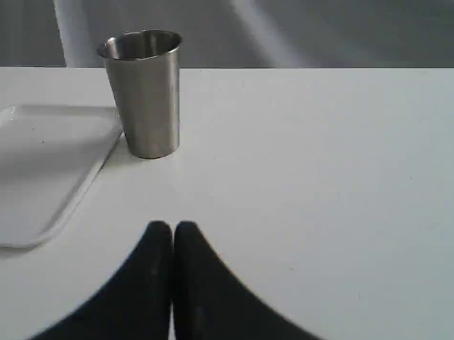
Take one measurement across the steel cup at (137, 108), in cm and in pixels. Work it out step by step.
Actual size ≈ 14.2 cm
Opposite edges: (136, 156), (139, 31)
Size in pixels = √((139 - 136)² + (156 - 31)²) = 125 px
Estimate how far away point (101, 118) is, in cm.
58.4
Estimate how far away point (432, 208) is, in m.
0.392
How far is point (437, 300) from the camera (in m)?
0.309
